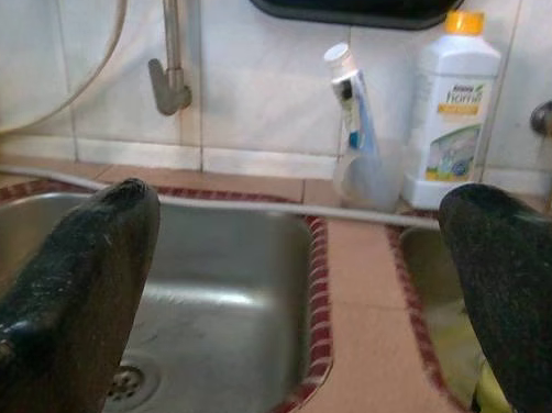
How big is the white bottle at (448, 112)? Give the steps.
Actual span: about 22.6 cm
Edges: (429, 209), (469, 12)
Apparent span = sqrt((469 - 429)^2 + (209 - 12)^2) = 201 px
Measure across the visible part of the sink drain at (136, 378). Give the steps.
Actual span: about 5.9 cm
Edges: (127, 409), (142, 360)
Apparent span = sqrt((142 - 127)^2 + (409 - 360)^2) = 51 px
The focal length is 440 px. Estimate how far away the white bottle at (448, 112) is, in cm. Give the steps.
Depth = focal length * actual span / apparent span = 440 * 22.6 / 201 = 49.5 cm
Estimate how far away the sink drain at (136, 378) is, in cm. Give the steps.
Depth = focal length * actual span / apparent span = 440 * 5.9 / 51 = 50.9 cm
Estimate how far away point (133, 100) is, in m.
0.61
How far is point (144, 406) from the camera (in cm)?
46.1
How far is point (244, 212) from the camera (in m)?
0.55
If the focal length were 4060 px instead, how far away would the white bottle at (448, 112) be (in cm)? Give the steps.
Depth = focal length * actual span / apparent span = 4060 * 22.6 / 201 = 456.5 cm
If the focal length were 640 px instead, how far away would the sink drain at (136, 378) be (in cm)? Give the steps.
Depth = focal length * actual span / apparent span = 640 * 5.9 / 51 = 74.0 cm
